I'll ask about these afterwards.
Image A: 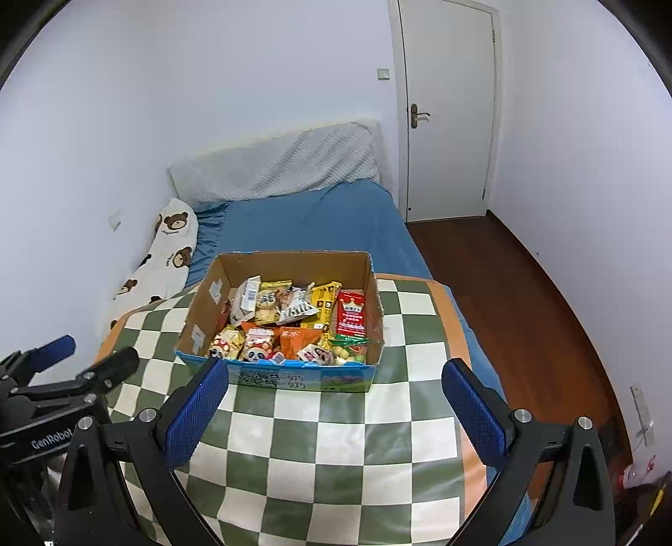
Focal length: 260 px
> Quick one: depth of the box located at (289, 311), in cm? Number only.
47.9
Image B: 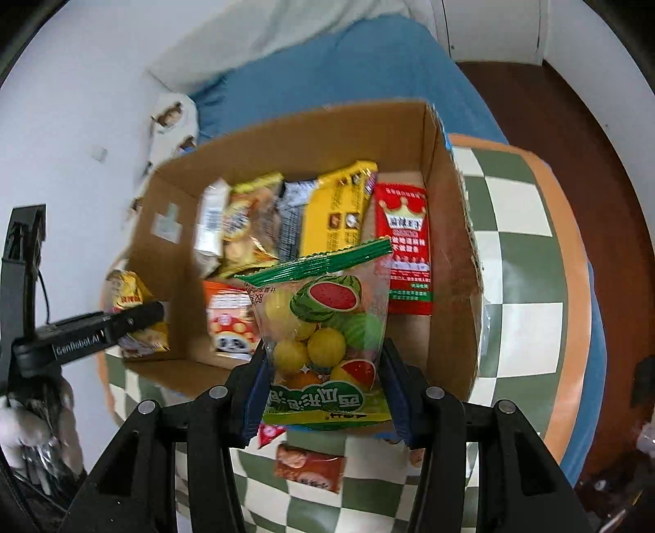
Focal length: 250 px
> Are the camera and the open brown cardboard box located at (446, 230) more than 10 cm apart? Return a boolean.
True
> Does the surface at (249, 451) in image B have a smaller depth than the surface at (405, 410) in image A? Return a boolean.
True
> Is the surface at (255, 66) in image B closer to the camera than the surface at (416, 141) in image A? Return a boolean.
True
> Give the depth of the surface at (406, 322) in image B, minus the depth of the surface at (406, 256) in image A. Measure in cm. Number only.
-91.8
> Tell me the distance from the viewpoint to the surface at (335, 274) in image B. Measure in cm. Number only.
8.9
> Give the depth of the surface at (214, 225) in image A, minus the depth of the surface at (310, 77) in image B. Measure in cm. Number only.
70.7
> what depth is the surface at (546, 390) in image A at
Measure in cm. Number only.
101.2
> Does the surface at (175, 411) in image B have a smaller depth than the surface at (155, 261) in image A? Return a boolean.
True
